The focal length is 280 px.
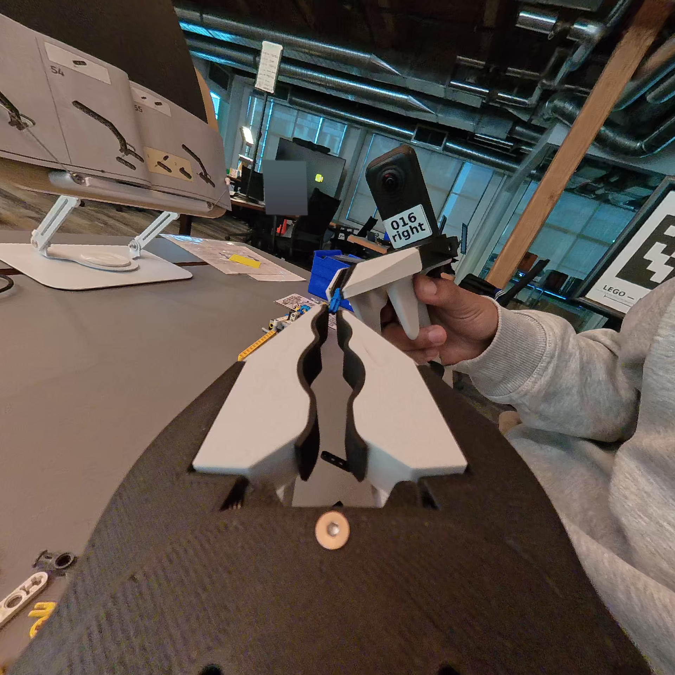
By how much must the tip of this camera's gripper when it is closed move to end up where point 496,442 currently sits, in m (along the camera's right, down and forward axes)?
(0.040, 0.040, -0.082)

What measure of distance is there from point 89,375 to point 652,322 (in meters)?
0.494

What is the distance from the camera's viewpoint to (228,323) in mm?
433

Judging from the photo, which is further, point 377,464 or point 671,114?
point 671,114

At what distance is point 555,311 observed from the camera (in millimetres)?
4723

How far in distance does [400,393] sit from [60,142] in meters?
0.434

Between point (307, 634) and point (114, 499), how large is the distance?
49 mm

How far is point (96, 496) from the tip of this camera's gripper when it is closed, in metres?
0.190

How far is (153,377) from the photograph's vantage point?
283mm

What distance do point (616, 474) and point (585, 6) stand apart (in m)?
3.167

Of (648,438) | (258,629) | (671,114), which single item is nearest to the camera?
(258,629)

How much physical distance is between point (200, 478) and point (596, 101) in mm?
3465

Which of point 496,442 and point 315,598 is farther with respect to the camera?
point 496,442

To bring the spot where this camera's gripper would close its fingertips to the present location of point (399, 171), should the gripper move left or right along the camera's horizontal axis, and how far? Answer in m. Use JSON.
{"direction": "right", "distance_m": 0.053}

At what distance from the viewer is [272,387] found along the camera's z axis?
0.281 feet

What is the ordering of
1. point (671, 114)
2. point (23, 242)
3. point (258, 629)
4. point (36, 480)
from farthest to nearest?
point (671, 114) → point (23, 242) → point (36, 480) → point (258, 629)

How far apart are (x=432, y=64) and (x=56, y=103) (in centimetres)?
521.8

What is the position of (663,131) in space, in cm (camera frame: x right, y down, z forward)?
(309.8, -195.3, 268.7)

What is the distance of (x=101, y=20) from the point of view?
0.337 m

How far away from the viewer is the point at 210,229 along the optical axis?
13.953 feet

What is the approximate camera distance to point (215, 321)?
42.6cm

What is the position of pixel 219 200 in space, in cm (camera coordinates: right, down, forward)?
(-20.8, -24.1, 49.8)

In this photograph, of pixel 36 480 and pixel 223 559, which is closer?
pixel 223 559

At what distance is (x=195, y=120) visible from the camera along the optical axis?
1.468 ft

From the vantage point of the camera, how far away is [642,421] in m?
0.227

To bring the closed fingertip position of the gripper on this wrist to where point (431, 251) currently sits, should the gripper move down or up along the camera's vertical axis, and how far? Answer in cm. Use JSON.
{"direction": "up", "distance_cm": 4.2}

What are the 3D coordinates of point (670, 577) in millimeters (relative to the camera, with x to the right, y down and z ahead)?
(198, 142, 168)
